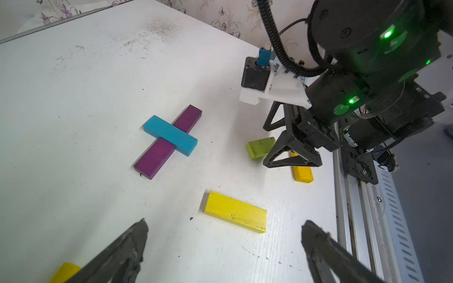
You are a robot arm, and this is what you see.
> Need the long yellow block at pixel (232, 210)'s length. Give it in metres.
0.090
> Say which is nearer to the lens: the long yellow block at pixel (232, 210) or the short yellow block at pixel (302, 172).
long yellow block
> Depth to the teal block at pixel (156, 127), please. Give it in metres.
0.270
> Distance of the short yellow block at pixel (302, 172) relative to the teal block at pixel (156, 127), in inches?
10.6
